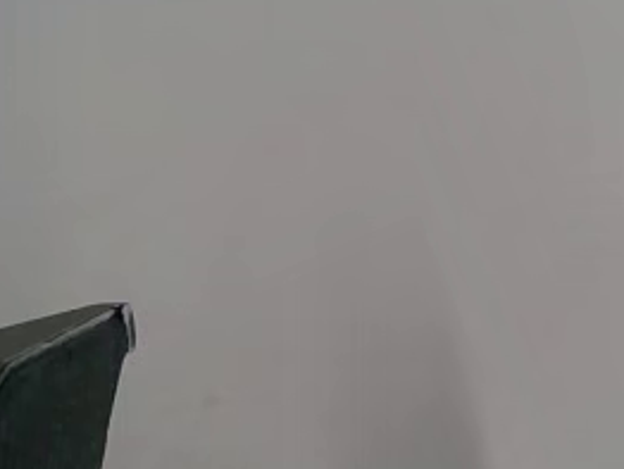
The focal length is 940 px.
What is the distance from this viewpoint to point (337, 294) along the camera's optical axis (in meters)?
0.169

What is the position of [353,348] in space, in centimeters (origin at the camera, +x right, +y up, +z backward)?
(0.7, -2.0, -16.2)

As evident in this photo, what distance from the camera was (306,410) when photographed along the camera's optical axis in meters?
0.152

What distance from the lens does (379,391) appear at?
0.517ft

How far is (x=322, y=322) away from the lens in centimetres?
16.4

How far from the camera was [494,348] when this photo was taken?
0.552 feet

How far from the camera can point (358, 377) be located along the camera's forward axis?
158 mm

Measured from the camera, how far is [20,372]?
0.075m

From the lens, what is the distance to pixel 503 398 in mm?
161

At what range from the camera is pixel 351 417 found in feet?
0.501
